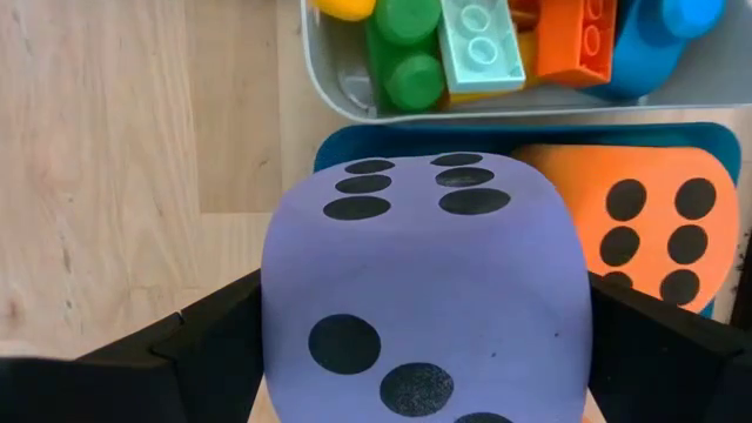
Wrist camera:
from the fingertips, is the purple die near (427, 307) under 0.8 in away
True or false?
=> False.
